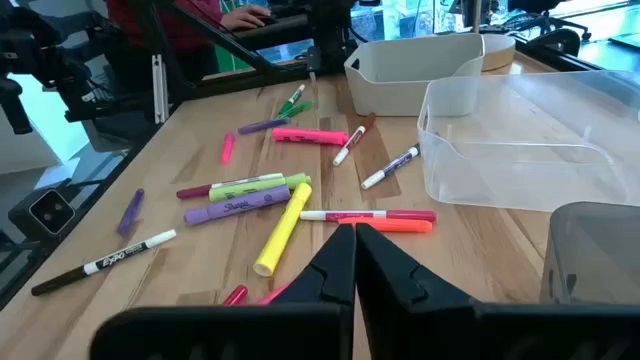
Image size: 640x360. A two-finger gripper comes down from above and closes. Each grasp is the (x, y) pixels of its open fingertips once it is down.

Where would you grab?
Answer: [[275, 213], [309, 230]]

